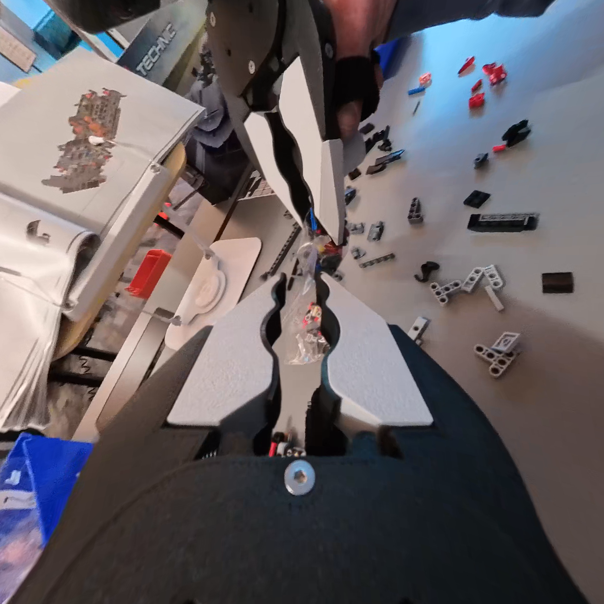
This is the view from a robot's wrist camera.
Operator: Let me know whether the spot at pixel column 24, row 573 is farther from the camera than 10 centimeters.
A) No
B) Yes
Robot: B)
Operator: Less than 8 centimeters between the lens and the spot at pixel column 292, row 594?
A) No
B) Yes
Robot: B)
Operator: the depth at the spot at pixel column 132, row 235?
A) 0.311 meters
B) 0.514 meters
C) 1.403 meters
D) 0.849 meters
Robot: A)
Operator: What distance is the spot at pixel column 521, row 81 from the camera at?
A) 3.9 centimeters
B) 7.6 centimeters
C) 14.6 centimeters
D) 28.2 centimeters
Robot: D)
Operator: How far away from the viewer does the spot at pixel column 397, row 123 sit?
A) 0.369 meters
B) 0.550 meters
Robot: A)
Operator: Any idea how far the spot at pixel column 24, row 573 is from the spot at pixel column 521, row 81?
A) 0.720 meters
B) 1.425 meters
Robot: A)
